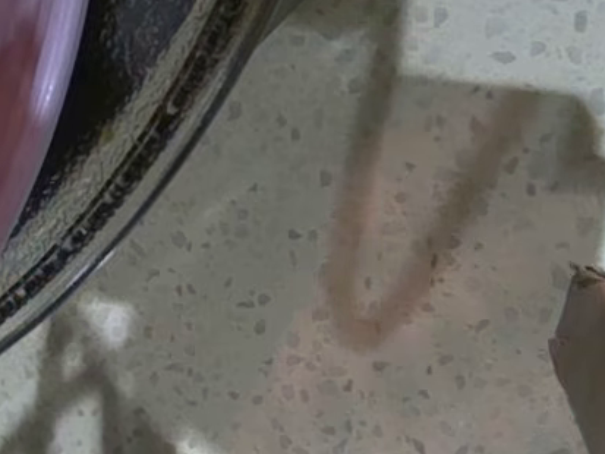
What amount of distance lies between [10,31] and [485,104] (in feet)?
0.324

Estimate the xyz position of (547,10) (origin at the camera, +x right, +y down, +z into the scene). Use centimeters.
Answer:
(4.5, -4.0, 19.2)

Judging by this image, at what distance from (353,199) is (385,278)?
1.8cm

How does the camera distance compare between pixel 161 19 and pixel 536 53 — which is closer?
pixel 161 19

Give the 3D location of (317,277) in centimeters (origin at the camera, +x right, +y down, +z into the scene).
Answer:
(0.3, 1.1, 20.8)

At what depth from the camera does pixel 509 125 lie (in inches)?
7.72

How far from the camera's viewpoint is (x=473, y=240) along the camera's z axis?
0.659ft

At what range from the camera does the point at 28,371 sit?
22.3 centimetres

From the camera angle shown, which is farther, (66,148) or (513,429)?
(513,429)

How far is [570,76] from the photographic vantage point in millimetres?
193

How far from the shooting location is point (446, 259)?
202 mm

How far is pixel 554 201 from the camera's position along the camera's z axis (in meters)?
0.197

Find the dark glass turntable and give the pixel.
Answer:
[151, 27]

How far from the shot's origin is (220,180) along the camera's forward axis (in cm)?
20.8

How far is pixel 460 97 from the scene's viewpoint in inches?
7.74

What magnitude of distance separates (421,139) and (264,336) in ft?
0.177
